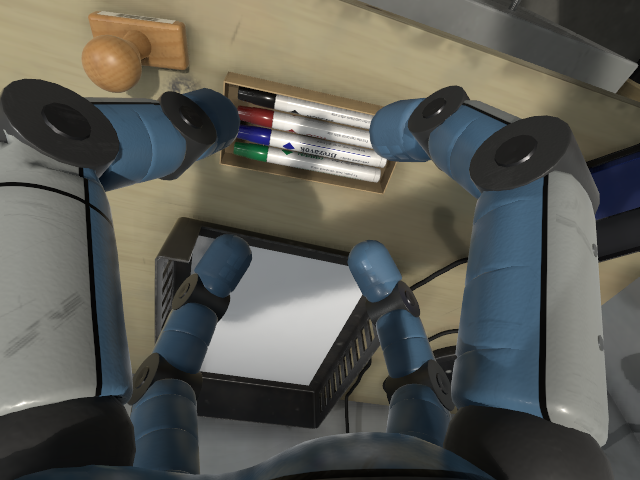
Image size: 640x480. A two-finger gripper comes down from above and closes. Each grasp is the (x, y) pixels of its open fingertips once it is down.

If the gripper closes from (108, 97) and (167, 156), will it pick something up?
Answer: No

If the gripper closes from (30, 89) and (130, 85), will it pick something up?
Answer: No

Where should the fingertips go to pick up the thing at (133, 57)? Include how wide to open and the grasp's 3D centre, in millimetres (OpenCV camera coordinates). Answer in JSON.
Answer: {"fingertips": [[87, 15], [154, 93]], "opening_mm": 53, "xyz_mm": [-126, -117, 235]}

